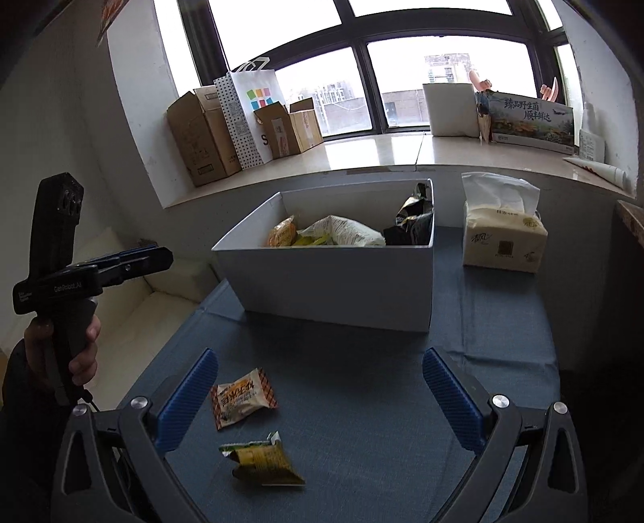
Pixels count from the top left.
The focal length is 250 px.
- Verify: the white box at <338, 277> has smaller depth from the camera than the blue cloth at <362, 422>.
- No
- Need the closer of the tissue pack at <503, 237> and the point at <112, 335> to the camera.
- The tissue pack at <503, 237>
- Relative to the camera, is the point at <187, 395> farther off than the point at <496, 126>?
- No
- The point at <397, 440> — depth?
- 18.5 cm
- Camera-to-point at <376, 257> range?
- 23.0 cm
